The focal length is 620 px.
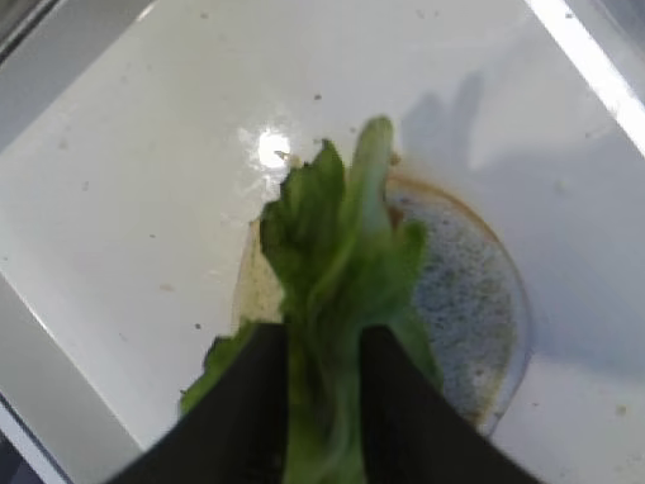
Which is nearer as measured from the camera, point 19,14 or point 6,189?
point 19,14

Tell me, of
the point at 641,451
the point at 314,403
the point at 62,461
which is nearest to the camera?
the point at 314,403

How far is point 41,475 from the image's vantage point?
236mm

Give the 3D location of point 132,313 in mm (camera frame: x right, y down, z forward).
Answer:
(-66, 25, 217)

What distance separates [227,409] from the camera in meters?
0.087

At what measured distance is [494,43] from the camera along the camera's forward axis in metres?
0.170

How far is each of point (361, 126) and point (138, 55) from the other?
0.074m

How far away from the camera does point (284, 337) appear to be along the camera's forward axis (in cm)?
11.2

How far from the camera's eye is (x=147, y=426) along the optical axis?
0.751 ft

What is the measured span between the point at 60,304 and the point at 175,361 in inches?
1.84

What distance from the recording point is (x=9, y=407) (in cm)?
21.0

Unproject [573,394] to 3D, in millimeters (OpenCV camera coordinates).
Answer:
(76, 46, 192)

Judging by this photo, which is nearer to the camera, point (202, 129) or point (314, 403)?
point (314, 403)

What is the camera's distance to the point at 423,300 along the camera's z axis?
0.185 m

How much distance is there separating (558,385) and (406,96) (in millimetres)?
99

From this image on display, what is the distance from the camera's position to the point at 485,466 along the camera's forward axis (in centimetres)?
7.4

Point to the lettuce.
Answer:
(342, 260)

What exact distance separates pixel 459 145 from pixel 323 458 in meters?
0.099
